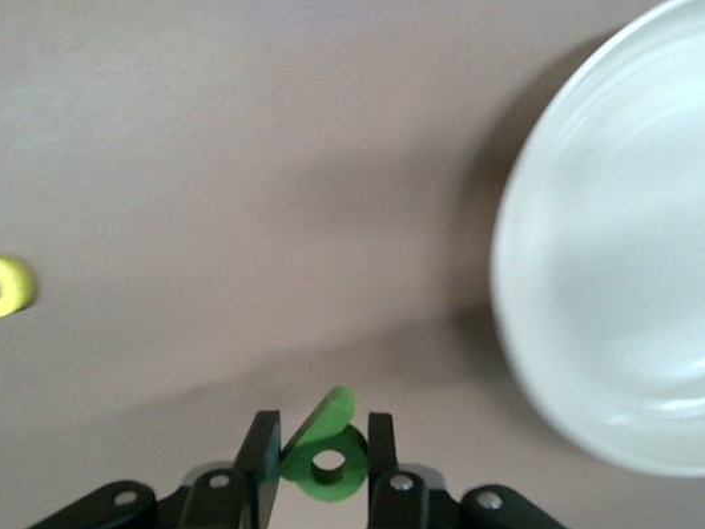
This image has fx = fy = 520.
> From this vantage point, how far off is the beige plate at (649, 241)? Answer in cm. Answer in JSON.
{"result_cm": 21.3}
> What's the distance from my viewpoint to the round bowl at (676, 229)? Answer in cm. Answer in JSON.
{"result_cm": 21.2}
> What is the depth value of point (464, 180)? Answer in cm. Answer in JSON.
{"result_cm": 20.7}
